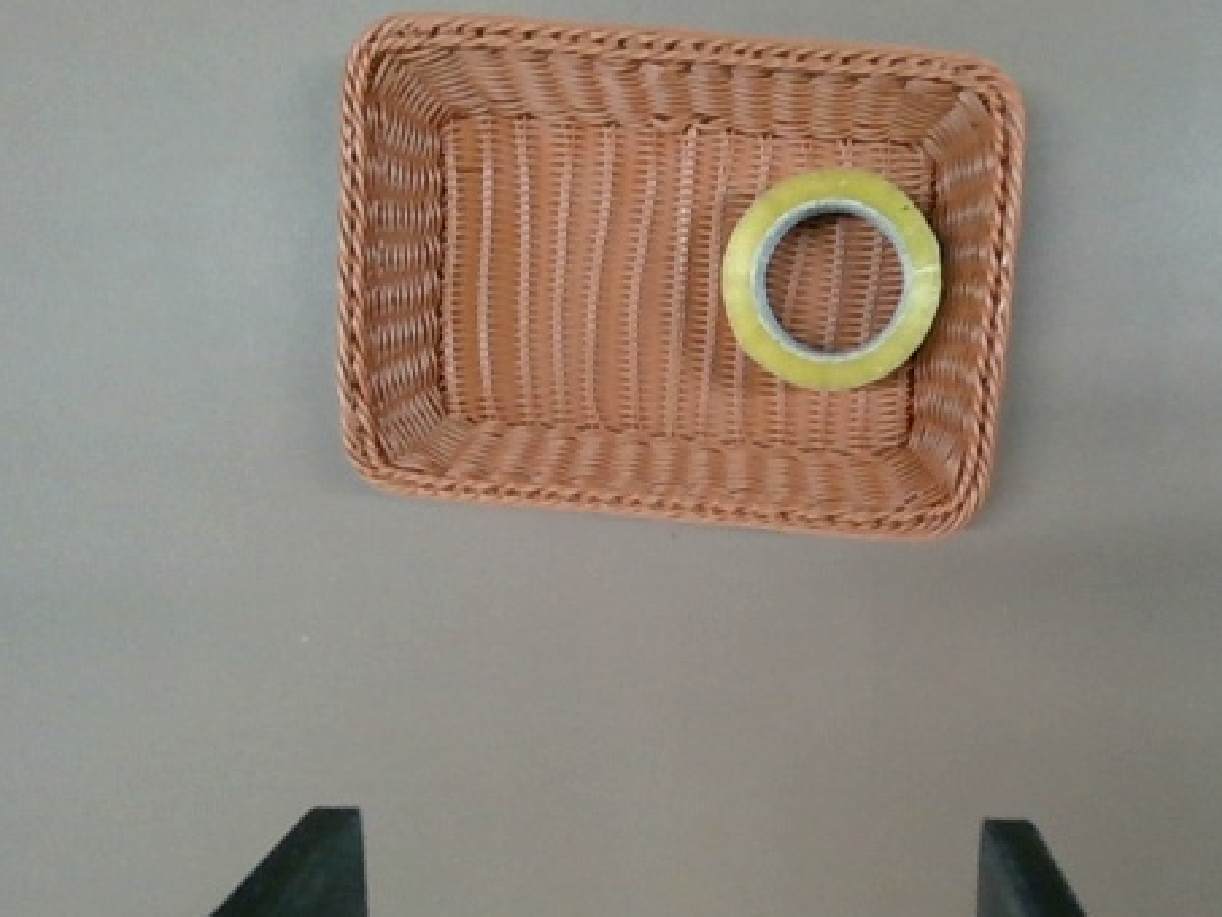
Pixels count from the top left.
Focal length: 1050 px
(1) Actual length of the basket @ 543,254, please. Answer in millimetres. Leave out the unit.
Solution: 344
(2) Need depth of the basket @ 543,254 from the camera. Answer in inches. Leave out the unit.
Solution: 23.2
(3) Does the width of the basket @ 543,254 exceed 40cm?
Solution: no
